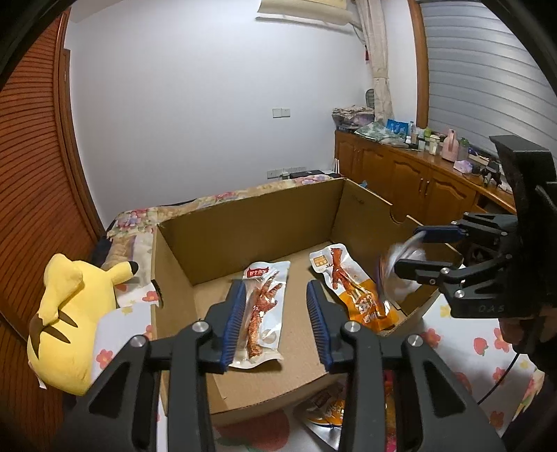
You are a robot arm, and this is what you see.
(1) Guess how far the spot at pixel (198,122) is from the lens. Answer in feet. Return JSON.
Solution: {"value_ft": 5.2}
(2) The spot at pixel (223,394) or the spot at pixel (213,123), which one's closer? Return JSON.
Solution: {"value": "spot at pixel (223,394)"}
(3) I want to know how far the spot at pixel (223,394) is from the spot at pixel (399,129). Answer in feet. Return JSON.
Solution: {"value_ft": 6.8}
